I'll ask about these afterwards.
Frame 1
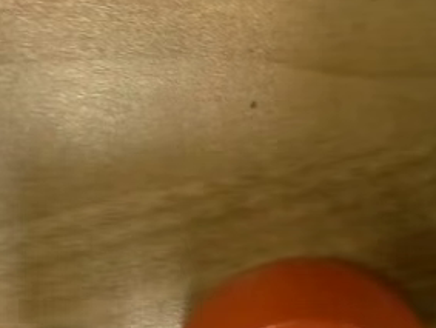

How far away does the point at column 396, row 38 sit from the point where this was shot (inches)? 3.6 inches.
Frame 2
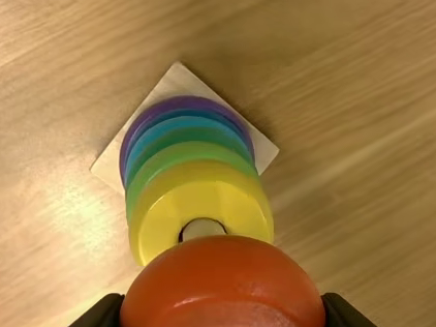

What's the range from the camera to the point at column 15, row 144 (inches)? 9.8 inches.
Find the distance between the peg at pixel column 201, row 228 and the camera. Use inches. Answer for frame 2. 4.8 inches.
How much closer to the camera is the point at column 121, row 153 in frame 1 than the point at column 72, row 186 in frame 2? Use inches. 6.3 inches.
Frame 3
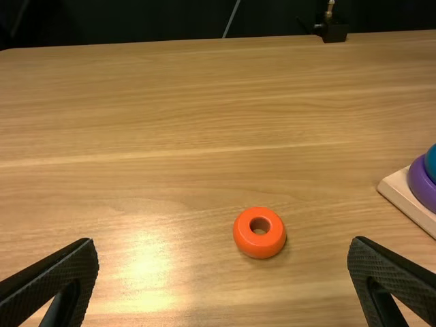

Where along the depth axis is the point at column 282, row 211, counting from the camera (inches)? 9.7 inches.
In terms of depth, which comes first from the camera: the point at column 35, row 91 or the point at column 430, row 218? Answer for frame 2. The point at column 35, row 91.
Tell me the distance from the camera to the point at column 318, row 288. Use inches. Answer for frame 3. 7.7 inches.
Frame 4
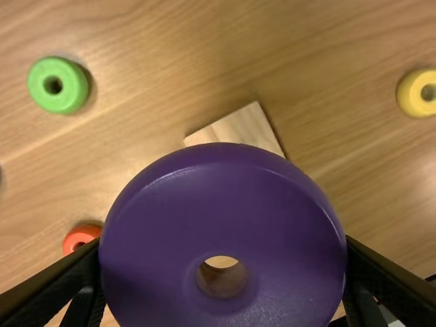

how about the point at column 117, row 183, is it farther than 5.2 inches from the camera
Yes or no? Yes.
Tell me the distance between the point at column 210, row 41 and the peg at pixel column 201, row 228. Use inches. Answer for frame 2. 6.4 inches.
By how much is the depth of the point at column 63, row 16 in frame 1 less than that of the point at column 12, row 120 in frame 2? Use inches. 6.0 inches.
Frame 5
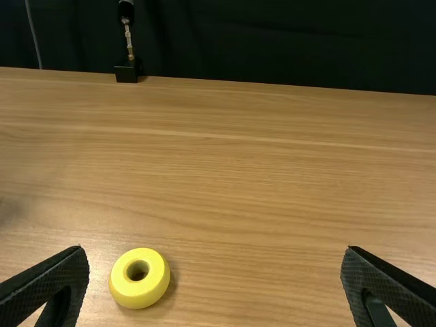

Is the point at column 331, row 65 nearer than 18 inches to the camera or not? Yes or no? No.
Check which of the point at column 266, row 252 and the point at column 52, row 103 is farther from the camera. The point at column 52, row 103.
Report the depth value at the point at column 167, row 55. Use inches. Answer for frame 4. 10.4 inches.
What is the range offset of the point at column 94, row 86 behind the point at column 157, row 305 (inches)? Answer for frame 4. 7.6 inches.
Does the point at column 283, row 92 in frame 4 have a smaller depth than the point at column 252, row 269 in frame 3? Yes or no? No.
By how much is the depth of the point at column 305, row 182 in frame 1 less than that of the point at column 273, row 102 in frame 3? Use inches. 11.2 inches.
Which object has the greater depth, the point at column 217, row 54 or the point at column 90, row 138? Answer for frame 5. The point at column 217, row 54.
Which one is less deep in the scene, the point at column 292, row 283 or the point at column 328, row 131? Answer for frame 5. The point at column 292, row 283.
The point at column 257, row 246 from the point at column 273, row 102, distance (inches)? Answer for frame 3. 9.5 inches.
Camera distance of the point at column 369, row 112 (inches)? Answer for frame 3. 14.1 inches.
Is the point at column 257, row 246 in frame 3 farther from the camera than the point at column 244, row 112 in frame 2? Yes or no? No.
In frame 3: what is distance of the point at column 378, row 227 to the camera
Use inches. 9.2 inches.
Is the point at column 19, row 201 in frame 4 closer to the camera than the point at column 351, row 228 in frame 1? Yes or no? No.
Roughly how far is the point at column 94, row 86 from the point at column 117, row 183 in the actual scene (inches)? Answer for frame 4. 4.0 inches.
